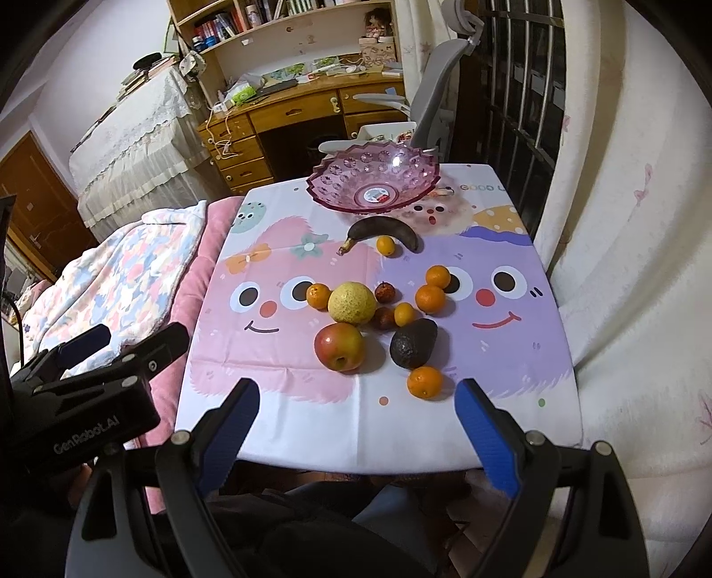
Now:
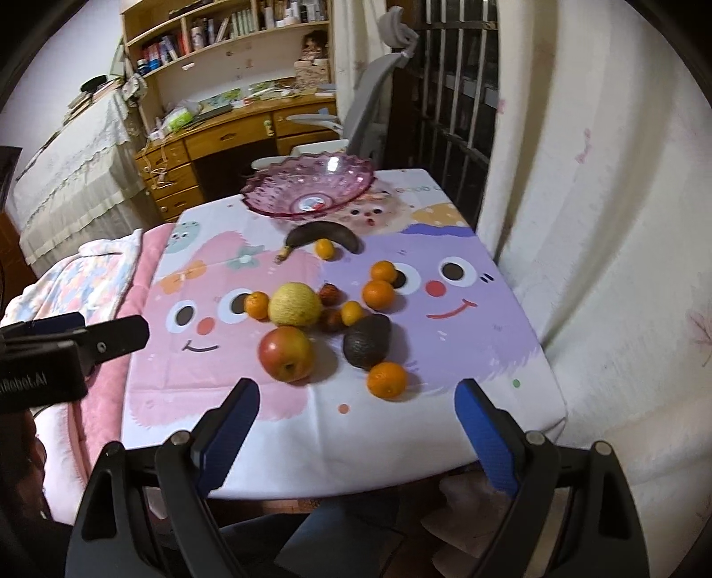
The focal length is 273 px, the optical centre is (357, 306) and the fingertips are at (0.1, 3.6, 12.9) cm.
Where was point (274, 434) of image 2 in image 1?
[319, 415]
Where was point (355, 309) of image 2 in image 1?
[407, 311]
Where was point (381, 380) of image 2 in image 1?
[419, 383]
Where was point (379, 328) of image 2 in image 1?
[425, 334]
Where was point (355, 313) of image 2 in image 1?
[406, 314]
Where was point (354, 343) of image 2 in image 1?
[400, 346]
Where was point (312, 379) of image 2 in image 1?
[360, 370]
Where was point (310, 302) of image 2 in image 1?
[366, 303]
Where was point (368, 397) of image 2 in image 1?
[406, 394]
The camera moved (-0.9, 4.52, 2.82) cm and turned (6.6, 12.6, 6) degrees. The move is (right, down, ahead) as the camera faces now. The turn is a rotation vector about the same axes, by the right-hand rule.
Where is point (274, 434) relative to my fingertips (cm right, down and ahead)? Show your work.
Match in image 1: (319, 415)
Lens distortion: too large to triangulate
Estimated depth ≈ 29.0 cm
Right of the camera ≈ -9.9 cm
Down from the camera ≈ 15.3 cm
Offset = (right, down, depth) - fingertips = (-9.9, 15.3, 29.0) - (0.1, 3.6, 12.9) = (-10.0, 11.7, 16.1) cm
Between the fingers? no
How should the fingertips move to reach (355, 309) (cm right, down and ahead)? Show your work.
Match in image 1: (407, 311)
Lens distortion: small
Without the rotation = (407, 311) rotated by (-6.6, -12.6, -6) degrees = (349, 340)
Shift in y = 340 - 309 = 31 px
Pixels from centre = 340 - 306 = 34 px
Depth = (focal length × move down - pixels from centre × move ahead) / shift = (273 × 4.52 - 34 × 2.82) / 31 = (1233.96 - 95.88) / 31 = 1138.08 / 31 = 36.7 cm
Right of the camera = (x - centre x) × depth / focal length = (355 - 357) × 36.7 / 273 = -0.3 cm
Down from the camera = (y - centre y) × depth / focal length = (309 - 306) × 36.7 / 273 = 0.4 cm
Offset = (right, down, depth) - fingertips = (-0.3, 0.4, 36.7) - (0.1, 3.6, 12.9) = (-0.4, -3.2, 23.8) cm
Between the fingers? no
